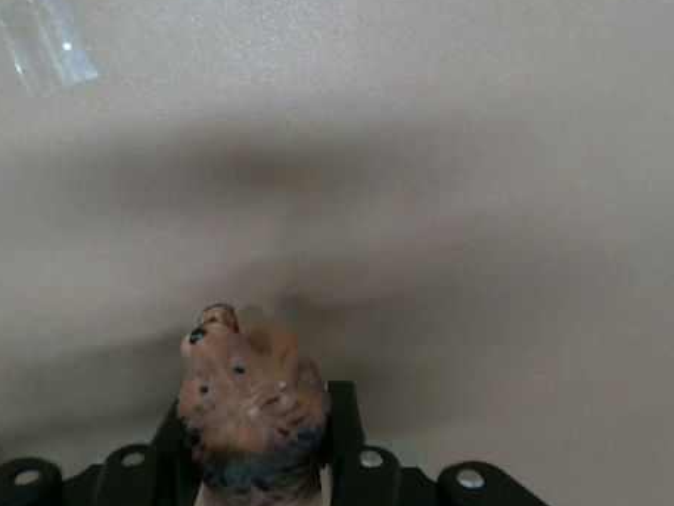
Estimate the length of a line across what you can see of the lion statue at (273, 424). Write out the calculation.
Real size: about 3.3 cm
Edges: (183, 424), (328, 424)
Size in the image = 328 - 183 = 145 px
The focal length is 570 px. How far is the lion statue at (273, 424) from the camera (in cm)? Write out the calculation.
Depth = focal length * real size / size in the image = 570 * 3.3 / 145 = 13.0 cm
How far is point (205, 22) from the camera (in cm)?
17.8
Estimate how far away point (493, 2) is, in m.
0.184
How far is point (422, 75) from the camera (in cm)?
18.6
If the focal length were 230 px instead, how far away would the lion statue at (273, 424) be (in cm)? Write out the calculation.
Depth = focal length * real size / size in the image = 230 * 3.3 / 145 = 5.2 cm
